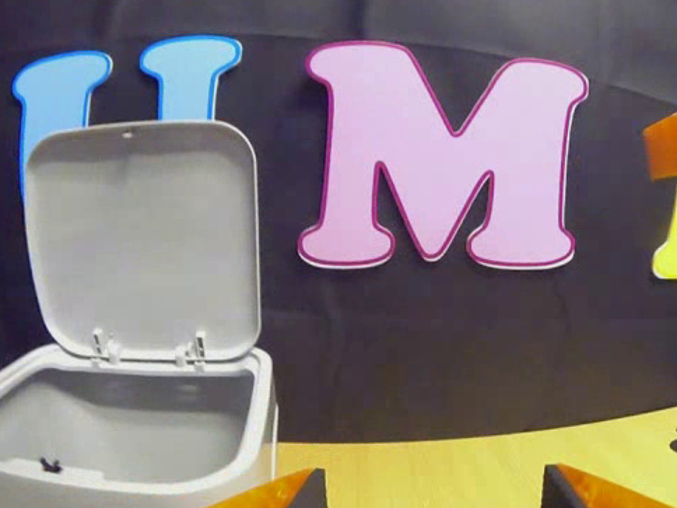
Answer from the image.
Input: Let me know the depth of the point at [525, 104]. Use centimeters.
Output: 49.2 centimeters
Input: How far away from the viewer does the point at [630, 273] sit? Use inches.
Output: 21.2 inches
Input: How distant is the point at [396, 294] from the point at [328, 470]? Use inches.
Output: 11.6 inches
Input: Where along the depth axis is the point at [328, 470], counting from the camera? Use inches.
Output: 21.7 inches
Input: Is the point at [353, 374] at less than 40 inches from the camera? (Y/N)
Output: Y
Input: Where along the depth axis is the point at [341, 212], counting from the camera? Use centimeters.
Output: 52.8 centimeters
